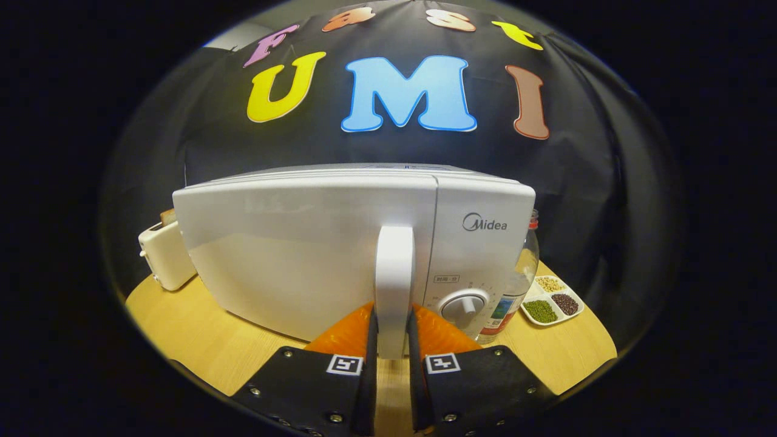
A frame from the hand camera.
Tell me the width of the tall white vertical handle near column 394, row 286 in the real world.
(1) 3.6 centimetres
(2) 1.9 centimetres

2

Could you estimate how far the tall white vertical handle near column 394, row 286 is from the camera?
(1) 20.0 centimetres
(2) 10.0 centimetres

2

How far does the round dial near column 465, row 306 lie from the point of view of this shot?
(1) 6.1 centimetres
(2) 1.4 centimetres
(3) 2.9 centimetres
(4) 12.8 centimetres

4

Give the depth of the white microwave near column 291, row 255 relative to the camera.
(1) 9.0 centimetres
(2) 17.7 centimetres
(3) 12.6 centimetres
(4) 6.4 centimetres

3

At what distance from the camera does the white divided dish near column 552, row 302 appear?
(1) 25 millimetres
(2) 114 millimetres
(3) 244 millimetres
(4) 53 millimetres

3

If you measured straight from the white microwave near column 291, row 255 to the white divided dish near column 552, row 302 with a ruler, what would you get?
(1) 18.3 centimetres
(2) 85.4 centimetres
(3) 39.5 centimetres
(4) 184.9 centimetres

3

